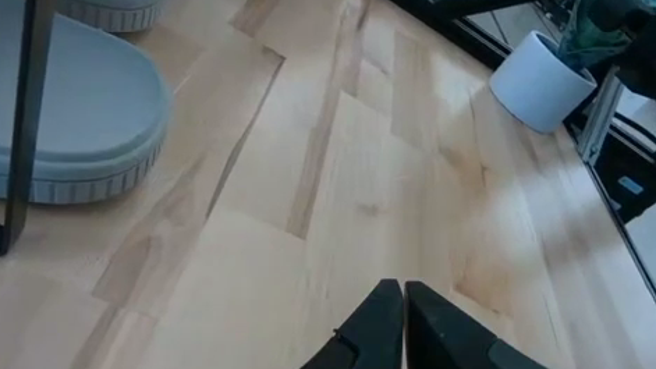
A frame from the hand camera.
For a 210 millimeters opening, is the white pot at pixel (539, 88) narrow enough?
Yes.
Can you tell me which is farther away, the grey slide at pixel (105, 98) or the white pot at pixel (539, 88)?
The white pot.
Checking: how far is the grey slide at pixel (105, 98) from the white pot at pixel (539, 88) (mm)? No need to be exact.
~437 millimeters.
